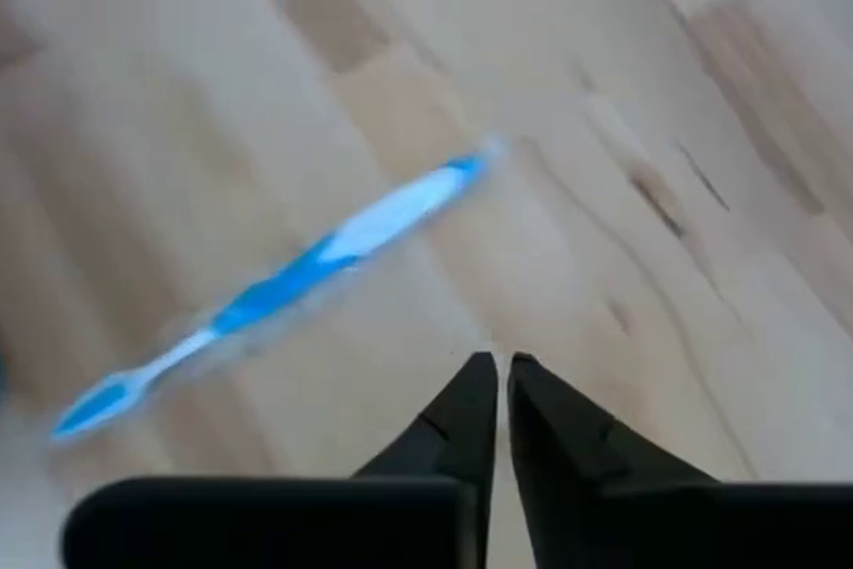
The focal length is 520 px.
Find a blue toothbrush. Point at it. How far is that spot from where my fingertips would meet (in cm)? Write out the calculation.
Where the fingertips would meet: at (504, 373), depth ≈ 10.9 cm
Blue toothbrush: at (416, 199), depth ≈ 19.6 cm
Ahead = object depth - fingertip depth = 19.6 - 10.9 = 8.7 cm
Right of the fingertips ≈ -2.5 cm
Down from the fingertips ≈ -5.1 cm
Total distance = sqrt(ahead^2 + right^2 + down^2) = sqrt(8.7^2 + (-2.5)^2 + (-5.1)^2) = 10.4 cm
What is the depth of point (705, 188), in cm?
19.4
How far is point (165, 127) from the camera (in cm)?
21.1
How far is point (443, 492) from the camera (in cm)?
3.5
